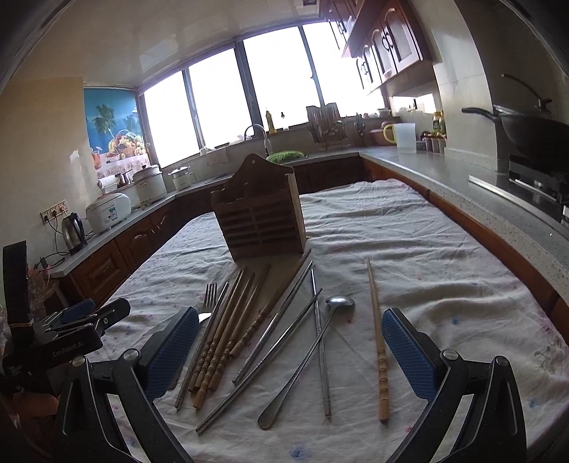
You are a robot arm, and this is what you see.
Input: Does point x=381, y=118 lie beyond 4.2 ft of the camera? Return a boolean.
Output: True
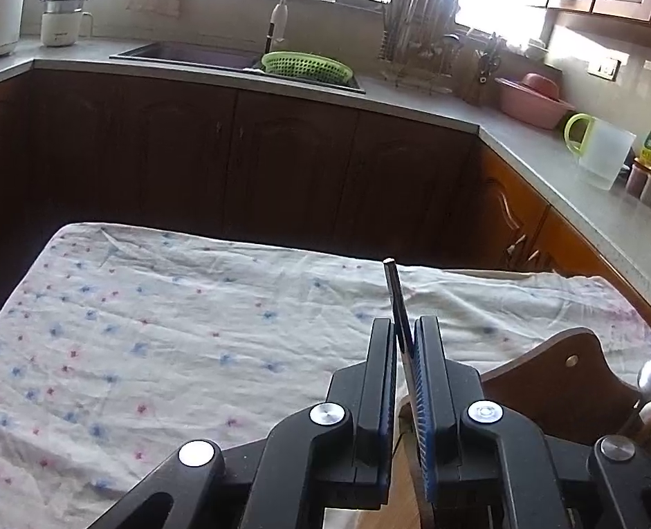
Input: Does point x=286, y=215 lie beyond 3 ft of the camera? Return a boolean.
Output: True
